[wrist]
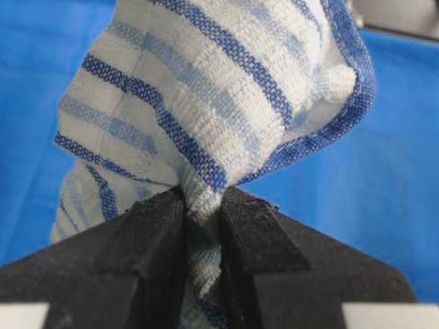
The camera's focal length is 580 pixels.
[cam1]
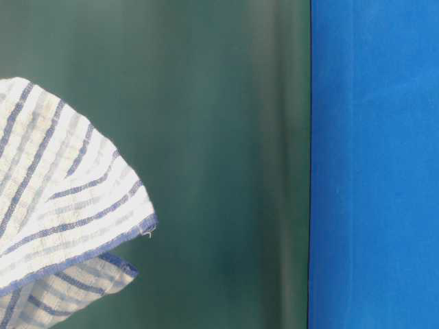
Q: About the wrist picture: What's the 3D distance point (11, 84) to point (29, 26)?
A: 11.5 cm
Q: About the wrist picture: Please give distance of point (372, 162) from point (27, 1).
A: 51.3 cm
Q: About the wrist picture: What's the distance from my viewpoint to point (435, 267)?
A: 9.6 cm
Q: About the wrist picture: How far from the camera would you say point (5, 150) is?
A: 62.6 cm
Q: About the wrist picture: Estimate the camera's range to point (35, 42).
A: 74.5 cm
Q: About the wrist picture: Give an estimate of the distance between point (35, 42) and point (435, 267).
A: 72.7 cm
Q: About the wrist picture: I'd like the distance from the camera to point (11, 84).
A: 69.1 cm
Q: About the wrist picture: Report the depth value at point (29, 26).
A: 76.4 cm
